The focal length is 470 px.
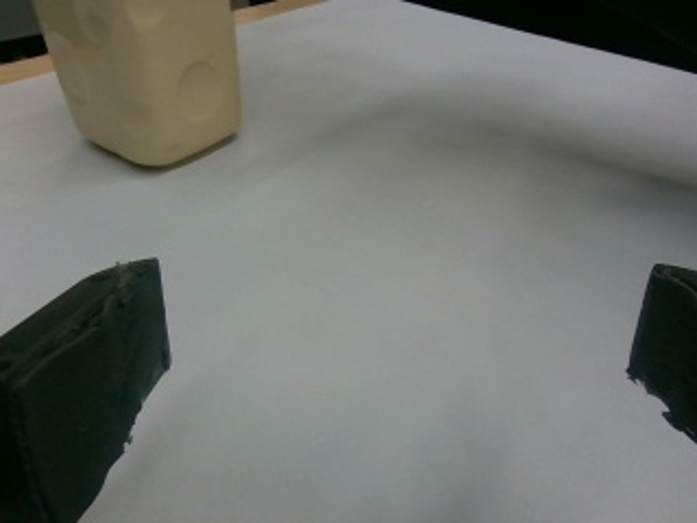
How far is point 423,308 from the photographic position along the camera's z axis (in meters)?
0.213

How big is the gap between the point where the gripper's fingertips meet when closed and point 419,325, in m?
0.095

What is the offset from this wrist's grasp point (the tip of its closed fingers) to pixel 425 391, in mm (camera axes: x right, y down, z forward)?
(18, 42, 67)

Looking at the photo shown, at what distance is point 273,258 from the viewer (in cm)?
23.1

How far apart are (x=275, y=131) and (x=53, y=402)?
0.288 m

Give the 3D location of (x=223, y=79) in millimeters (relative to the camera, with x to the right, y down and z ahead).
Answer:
(-74, -108, 280)

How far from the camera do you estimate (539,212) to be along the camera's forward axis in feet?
0.901

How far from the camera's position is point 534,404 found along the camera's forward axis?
7.03 inches

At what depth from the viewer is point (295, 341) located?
0.194 m

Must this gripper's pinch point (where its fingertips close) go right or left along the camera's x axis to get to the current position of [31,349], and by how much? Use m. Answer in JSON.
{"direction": "left", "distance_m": 0.052}

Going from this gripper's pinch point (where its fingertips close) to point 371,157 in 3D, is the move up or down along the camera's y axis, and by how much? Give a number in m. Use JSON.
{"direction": "up", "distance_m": 0.075}

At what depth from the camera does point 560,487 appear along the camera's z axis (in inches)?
6.13

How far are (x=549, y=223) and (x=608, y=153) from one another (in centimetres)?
11.4

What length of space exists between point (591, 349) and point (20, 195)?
296 millimetres

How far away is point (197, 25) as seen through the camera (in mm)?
248

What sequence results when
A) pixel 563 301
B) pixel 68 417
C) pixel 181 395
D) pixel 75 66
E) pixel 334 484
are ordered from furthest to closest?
pixel 75 66 > pixel 563 301 > pixel 181 395 > pixel 334 484 > pixel 68 417

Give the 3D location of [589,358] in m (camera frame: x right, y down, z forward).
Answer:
(0.101, 0.041, 0.197)

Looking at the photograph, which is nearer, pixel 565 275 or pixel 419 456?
pixel 419 456

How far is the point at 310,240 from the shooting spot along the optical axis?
0.243 metres

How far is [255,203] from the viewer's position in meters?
0.264

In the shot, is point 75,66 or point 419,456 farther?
point 75,66

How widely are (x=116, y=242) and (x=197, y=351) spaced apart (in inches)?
3.28

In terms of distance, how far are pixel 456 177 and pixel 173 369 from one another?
20.2 cm

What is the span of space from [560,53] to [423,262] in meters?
0.397

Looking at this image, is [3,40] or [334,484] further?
[3,40]

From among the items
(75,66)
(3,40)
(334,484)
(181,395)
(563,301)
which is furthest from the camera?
(3,40)

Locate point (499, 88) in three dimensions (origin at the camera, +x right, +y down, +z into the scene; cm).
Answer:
(13.5, -15.4, 41.7)
